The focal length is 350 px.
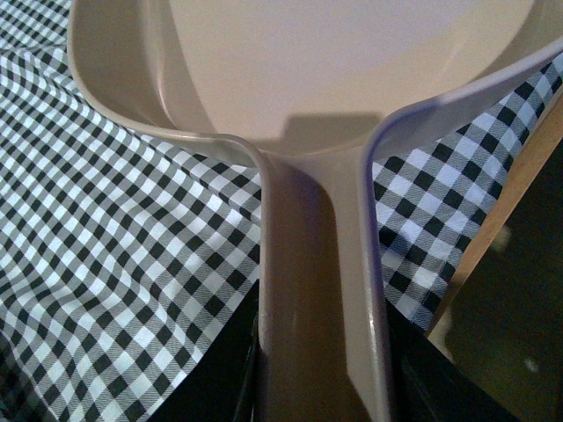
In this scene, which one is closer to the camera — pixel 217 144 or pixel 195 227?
pixel 217 144

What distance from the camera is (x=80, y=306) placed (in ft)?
0.812

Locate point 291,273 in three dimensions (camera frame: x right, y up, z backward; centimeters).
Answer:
(0.3, -1.5, -9.0)

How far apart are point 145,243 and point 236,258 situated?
72mm

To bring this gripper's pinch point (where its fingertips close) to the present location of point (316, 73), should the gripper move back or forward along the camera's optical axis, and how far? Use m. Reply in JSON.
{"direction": "forward", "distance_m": 0.075}

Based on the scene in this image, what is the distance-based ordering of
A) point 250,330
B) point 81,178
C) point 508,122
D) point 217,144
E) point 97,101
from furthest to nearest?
1. point 81,178
2. point 508,122
3. point 97,101
4. point 217,144
5. point 250,330

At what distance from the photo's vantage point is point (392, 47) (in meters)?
0.167

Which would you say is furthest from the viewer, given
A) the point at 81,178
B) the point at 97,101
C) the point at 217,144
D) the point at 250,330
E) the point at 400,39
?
the point at 81,178

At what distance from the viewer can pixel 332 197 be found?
0.099m

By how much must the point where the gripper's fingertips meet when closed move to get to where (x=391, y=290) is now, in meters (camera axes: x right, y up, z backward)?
(0.052, -0.020, -0.092)

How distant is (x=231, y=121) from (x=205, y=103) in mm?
21

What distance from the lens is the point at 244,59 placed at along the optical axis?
0.191 metres

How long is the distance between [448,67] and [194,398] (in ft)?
0.546

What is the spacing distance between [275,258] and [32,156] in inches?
13.53

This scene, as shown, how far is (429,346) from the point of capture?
7.7 centimetres

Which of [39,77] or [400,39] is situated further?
[39,77]

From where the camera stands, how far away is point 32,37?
415mm

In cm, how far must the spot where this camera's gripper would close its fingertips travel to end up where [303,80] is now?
11.8

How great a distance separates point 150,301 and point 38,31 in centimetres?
38.8

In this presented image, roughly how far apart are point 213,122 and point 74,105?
0.232 meters

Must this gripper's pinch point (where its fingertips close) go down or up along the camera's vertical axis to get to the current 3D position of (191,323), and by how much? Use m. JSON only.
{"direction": "down", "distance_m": 0.045}

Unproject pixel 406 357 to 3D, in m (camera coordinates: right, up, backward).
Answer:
(0.027, -0.030, -0.075)

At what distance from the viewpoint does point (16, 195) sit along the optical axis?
0.319 meters

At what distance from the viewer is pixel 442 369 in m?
0.070

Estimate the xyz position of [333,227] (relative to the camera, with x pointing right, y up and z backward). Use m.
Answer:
(0.014, -0.003, -0.096)

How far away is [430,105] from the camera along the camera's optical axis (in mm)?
86

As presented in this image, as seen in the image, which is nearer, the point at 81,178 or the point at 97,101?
the point at 97,101
